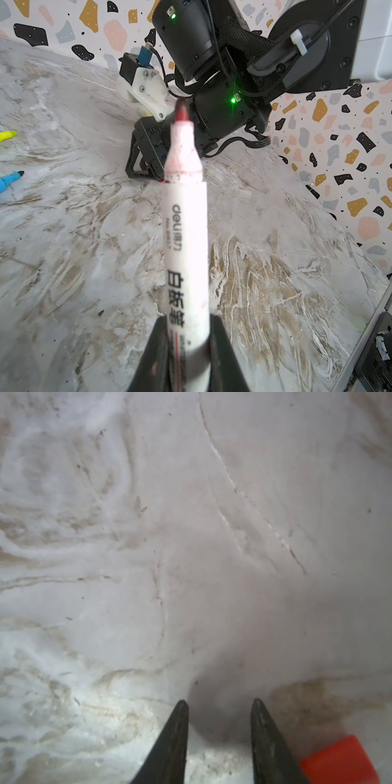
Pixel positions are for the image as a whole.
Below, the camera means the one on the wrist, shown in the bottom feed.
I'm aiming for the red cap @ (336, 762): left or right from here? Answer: Right.
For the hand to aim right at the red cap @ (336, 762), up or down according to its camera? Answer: Down.
